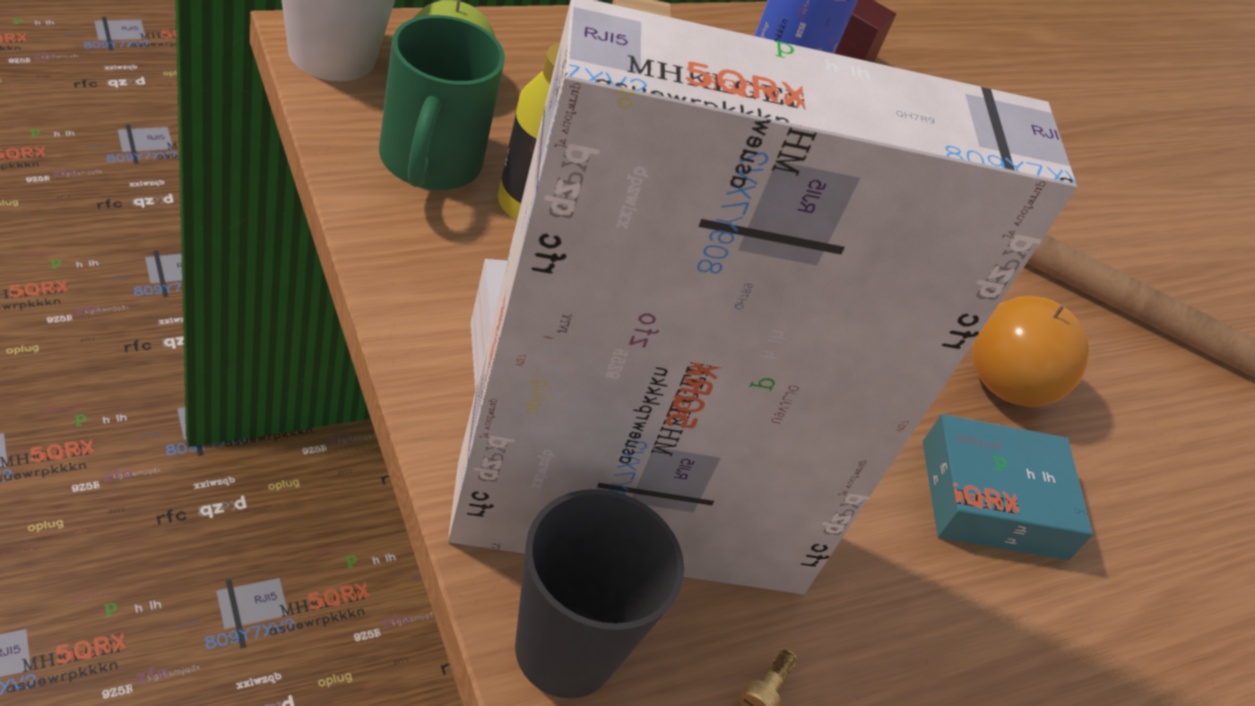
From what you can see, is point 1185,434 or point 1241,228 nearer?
point 1185,434

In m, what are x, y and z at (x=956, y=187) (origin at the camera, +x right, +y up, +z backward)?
(0.123, 0.062, -0.471)

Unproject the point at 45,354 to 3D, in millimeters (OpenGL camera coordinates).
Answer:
(-798, -2, -1729)

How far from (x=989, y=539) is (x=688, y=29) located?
0.40m

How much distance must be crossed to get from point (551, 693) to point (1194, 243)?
670 mm

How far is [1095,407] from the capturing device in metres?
0.84

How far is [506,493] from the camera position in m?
0.62

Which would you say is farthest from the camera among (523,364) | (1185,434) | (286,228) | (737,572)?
(286,228)

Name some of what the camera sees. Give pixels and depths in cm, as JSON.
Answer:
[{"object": "box", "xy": [741, 285], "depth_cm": 51.1}, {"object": "mug", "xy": [439, 101], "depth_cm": 77.0}]

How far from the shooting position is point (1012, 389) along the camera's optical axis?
79.3cm

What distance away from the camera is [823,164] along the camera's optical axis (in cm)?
46.3

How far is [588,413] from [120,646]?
3.704ft

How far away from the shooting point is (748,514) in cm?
63.0

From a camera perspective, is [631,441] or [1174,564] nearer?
[631,441]

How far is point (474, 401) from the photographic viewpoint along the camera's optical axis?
63.4cm

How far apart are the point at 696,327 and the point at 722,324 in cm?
1.1

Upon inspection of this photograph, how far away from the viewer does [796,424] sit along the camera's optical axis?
57.6cm

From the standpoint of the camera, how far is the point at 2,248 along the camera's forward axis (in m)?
1.83
